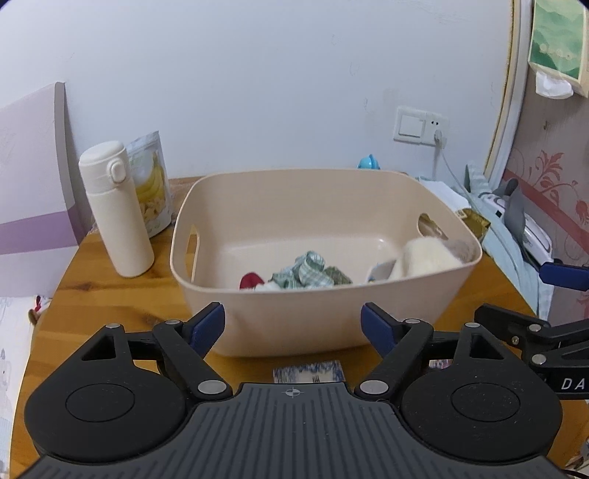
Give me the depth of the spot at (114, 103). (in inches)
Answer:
17.6 in.
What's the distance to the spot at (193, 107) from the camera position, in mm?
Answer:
502 mm.
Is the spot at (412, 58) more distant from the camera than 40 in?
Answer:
Nope.
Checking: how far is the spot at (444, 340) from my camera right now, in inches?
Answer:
3.3 in.
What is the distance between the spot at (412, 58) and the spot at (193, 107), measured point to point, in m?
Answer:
0.516 m.
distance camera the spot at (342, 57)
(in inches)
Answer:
19.2 in.
